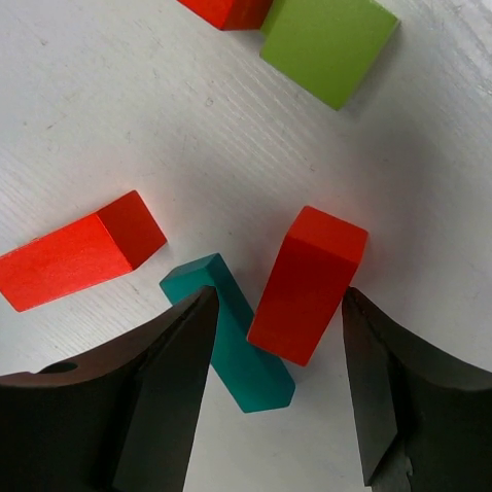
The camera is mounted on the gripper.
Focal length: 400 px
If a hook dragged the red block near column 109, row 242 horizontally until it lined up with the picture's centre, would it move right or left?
Right.
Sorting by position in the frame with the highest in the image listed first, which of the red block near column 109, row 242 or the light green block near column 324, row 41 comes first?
The light green block.
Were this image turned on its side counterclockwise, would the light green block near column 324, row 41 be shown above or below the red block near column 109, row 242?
Above.
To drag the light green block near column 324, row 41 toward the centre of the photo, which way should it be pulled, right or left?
Left.
